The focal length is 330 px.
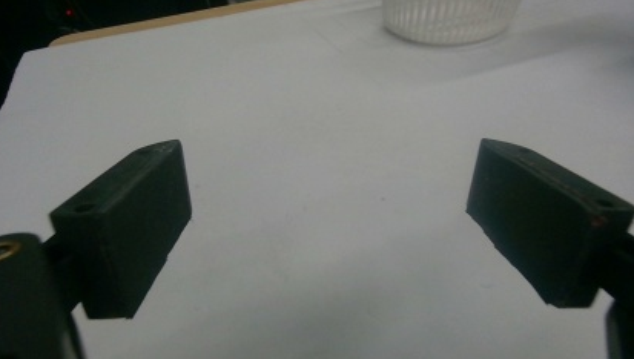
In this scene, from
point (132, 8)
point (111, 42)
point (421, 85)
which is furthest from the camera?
point (132, 8)

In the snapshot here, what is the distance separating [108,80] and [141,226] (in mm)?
270

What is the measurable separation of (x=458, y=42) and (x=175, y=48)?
0.878 ft

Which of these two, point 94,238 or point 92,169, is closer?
point 94,238

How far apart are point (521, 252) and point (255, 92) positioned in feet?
0.73

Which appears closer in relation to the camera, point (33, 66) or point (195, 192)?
point (195, 192)

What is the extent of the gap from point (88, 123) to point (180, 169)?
0.20 metres

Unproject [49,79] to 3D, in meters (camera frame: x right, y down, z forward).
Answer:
(-0.236, -0.089, 0.290)

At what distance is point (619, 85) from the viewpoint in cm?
24.9

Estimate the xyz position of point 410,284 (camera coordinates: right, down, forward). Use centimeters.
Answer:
(4.0, 4.5, 14.4)

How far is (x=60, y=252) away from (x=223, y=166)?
0.459 ft

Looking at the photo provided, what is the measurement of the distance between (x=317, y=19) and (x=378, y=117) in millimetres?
192

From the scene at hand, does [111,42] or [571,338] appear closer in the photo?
[571,338]

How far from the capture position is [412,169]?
0.635ft

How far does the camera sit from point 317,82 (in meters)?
0.27

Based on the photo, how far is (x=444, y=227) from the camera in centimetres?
16.4

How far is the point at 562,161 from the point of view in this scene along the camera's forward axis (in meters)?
0.19

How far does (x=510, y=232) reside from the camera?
3.34 inches

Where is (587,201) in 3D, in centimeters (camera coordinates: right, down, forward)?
(5.3, 0.4, 6.5)

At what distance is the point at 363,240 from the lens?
16.1 cm

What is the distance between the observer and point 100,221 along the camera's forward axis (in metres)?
0.06

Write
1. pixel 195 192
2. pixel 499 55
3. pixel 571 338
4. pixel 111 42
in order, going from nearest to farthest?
pixel 571 338 < pixel 195 192 < pixel 499 55 < pixel 111 42

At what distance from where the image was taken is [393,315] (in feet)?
0.44
